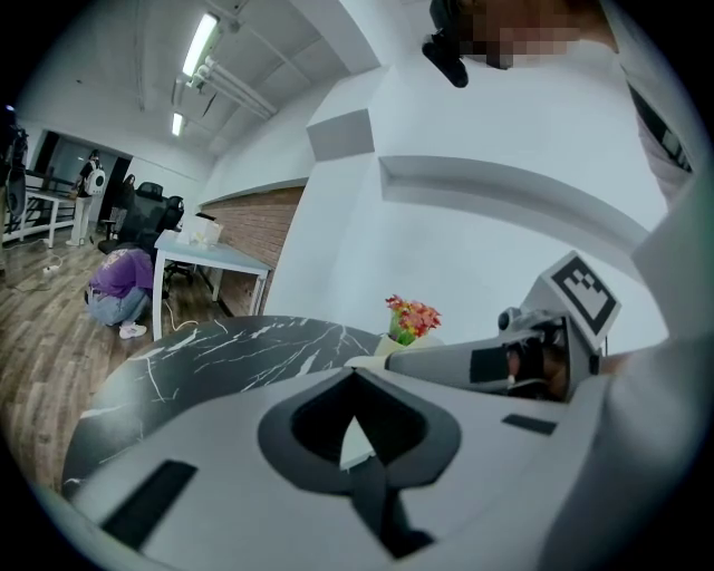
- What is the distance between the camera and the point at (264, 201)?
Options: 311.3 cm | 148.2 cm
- 148.2 cm
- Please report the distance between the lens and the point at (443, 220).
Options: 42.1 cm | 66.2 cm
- 66.2 cm
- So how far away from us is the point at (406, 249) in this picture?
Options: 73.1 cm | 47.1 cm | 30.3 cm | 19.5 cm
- 73.1 cm
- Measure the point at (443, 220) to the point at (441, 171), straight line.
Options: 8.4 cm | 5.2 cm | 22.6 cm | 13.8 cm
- 22.6 cm
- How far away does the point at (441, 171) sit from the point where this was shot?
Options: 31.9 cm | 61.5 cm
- 61.5 cm
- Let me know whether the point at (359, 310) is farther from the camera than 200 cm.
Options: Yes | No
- No
